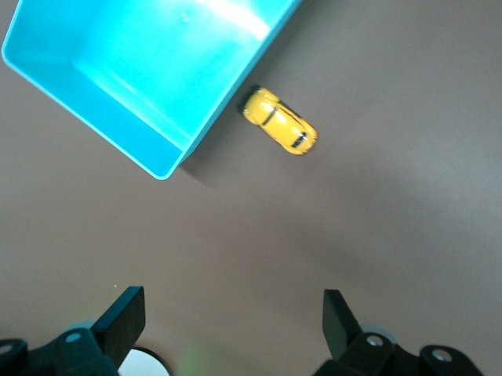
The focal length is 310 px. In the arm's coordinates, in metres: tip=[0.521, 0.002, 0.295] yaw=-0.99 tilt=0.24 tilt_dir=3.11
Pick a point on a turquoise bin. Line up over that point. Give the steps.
Turquoise bin: at (147, 70)
Where the gripper would land: (274, 175)
Gap right in the image ≈ -0.184 m
Gap up in the image ≈ 0.155 m
Image right, in the arm's axes = (cos(yaw), sin(yaw)) = (cos(-0.99), sin(-0.99)) = (0.549, -0.836)
Image up, in the arm's axes = (-sin(yaw), cos(yaw)) = (0.836, 0.549)
Move = gap right × image right + gap up × image up = -0.184 × (0.549, -0.836) + 0.155 × (0.836, 0.549) = (0.029, 0.239) m
Target = tip + move = (0.521, 0.002) + (0.029, 0.239) = (0.550, 0.241) m
Length of the move = √(0.029² + 0.239²) = 0.241 m
Lined up before moving (within 0.02 m)? 0.241 ≥ 0.02, so no
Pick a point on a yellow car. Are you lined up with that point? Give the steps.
Yellow car: at (263, 110)
Where the gripper would land: (274, 175)
Gap right in the image ≈ -0.013 m
Gap up in the image ≈ 0.097 m
Image right, in the arm's axes = (cos(yaw), sin(yaw)) = (cos(-0.99), sin(-0.99)) = (0.549, -0.836)
Image up, in the arm's axes = (-sin(yaw), cos(yaw)) = (0.836, 0.549)
Move = gap right × image right + gap up × image up = -0.013 × (0.549, -0.836) + 0.097 × (0.836, 0.549) = (0.074, 0.064) m
Target = tip + move = (0.521, 0.002) + (0.074, 0.064) = (0.595, 0.066) m
Length of the move = √(0.074² + 0.064²) = 0.098 m
Lined up (within 0.02 m)? 0.098 ≥ 0.02, so no
